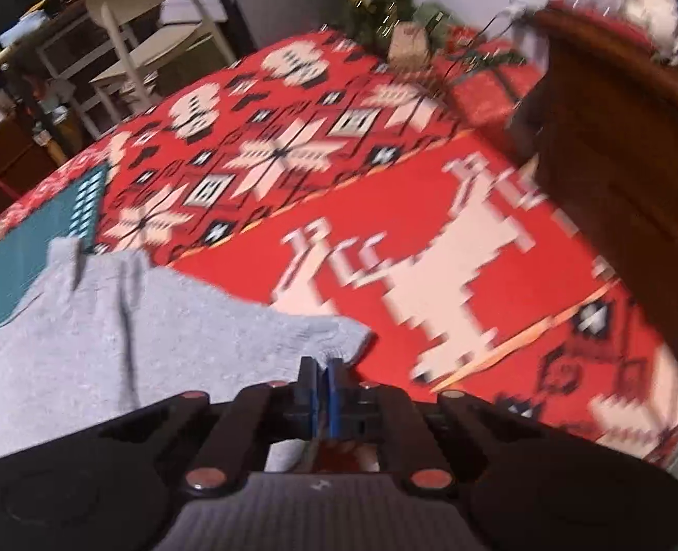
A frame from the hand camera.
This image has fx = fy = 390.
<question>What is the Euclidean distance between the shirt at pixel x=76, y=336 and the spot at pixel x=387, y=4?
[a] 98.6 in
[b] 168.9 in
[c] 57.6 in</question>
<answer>[c] 57.6 in</answer>
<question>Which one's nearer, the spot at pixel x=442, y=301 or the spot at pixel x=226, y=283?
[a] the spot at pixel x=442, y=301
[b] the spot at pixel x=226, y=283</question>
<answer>[a] the spot at pixel x=442, y=301</answer>
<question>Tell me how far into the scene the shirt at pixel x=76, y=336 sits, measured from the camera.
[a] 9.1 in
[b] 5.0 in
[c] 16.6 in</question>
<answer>[a] 9.1 in</answer>
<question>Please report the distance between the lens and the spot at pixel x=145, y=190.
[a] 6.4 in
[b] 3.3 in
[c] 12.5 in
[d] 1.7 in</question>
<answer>[c] 12.5 in</answer>
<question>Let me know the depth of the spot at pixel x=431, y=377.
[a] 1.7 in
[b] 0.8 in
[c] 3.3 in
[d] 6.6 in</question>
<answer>[d] 6.6 in</answer>
